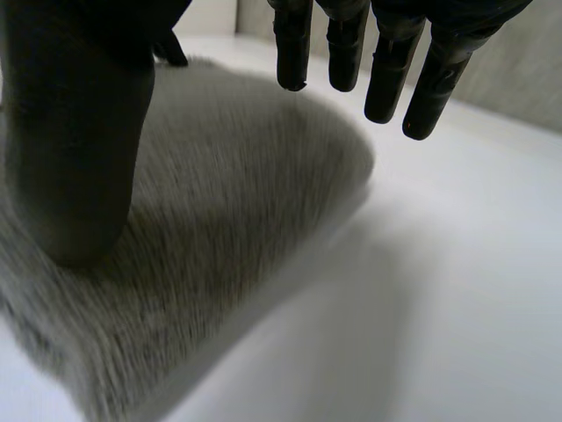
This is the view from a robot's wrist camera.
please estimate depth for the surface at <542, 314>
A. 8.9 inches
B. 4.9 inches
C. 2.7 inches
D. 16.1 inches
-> A
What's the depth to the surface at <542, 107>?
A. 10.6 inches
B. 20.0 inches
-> B
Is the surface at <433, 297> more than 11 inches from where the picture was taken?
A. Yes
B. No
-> B
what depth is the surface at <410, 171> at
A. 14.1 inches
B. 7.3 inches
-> A
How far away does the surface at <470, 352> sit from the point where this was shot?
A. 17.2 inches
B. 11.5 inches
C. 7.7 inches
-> C
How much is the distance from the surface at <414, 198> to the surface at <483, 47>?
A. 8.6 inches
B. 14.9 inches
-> B
